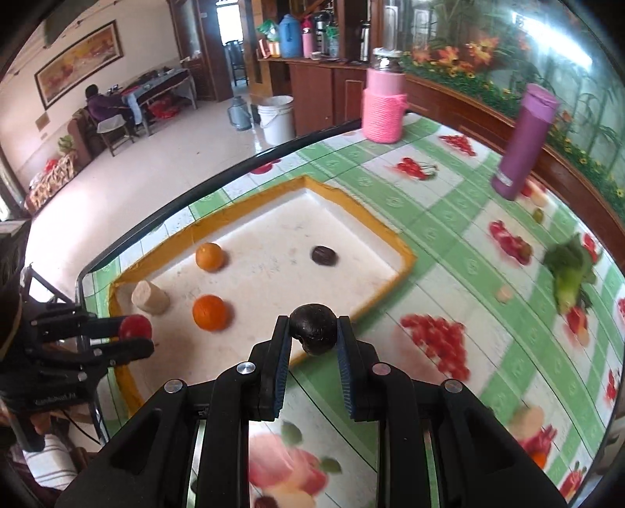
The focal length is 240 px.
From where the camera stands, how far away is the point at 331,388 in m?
0.187

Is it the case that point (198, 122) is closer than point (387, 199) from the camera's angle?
No

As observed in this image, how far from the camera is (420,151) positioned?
39.3 cm

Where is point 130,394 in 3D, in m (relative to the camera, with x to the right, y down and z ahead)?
(-0.161, 0.119, 0.144)

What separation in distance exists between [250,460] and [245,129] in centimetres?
254.4

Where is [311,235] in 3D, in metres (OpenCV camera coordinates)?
(0.002, -0.030, 0.281)

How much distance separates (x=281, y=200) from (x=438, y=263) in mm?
211

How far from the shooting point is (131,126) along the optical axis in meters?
2.323

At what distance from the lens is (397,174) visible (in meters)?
0.348

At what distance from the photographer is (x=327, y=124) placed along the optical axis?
1388mm

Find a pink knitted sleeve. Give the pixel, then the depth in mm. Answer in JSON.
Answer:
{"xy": [385, 105], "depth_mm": 335}

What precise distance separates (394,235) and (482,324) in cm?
14.1

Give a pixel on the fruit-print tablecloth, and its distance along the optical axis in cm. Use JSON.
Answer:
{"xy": [449, 242], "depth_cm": 26.6}

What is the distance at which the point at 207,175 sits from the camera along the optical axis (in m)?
1.683

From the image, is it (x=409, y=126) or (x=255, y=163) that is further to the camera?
(x=409, y=126)

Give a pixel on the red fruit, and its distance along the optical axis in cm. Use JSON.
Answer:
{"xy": [135, 327], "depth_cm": 14.8}

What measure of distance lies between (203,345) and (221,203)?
205mm

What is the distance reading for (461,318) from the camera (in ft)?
0.695

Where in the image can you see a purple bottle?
(524, 144)

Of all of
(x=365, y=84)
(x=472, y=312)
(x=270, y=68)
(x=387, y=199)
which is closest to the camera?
(x=472, y=312)

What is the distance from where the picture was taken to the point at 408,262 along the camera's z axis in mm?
207

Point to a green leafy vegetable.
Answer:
[570, 273]
